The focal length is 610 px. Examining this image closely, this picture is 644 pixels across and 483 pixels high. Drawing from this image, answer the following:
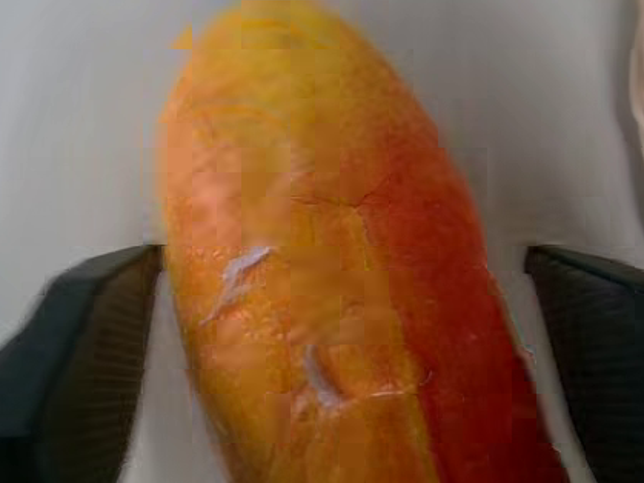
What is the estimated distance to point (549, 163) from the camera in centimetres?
12.8

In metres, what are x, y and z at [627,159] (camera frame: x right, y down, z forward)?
(0.064, -0.017, 0.129)

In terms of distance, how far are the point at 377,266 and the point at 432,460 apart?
2.2 centimetres

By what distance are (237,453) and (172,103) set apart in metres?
0.05

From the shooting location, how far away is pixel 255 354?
73mm

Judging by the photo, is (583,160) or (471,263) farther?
(583,160)

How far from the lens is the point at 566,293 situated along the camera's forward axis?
0.09 metres

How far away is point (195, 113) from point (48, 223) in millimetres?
48

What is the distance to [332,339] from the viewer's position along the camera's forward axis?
0.230ft

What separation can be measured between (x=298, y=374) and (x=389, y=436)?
1.3cm

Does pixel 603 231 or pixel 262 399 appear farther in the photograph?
pixel 603 231

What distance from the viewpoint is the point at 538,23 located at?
139mm

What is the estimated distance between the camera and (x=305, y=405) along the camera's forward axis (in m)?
0.07

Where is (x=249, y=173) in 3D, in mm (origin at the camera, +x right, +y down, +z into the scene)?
(-10, -9, 80)

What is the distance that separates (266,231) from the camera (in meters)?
0.08

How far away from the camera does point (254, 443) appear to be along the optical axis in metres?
0.07

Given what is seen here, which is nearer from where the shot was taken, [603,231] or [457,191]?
[457,191]

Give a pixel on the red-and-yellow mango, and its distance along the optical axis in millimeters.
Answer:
(322, 316), 71 millimeters
